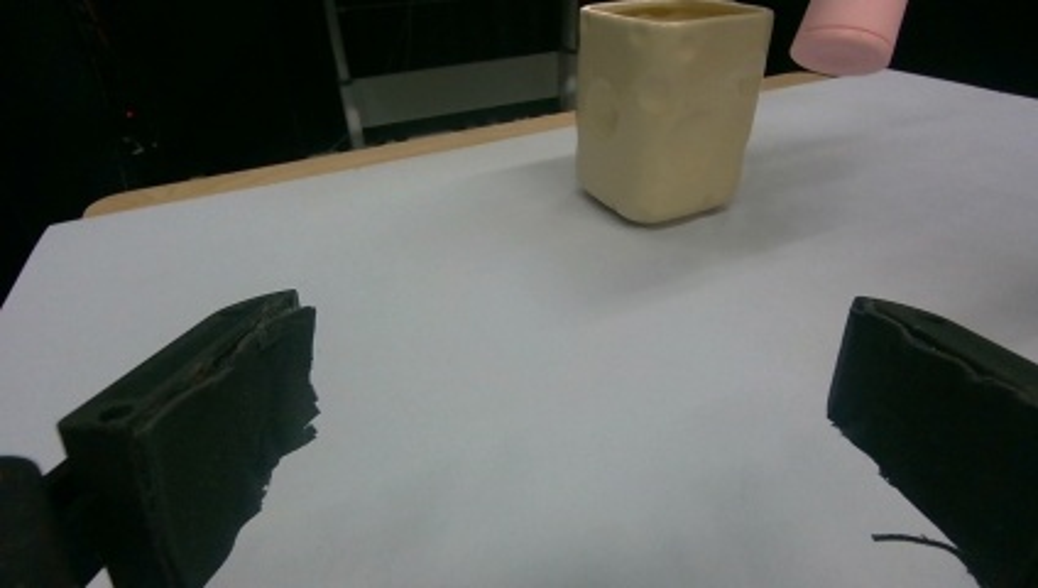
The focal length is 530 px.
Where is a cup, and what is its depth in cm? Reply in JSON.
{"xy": [672, 57], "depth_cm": 25.5}
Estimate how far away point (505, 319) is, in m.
0.25
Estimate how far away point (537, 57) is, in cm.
177.5
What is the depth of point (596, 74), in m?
0.29
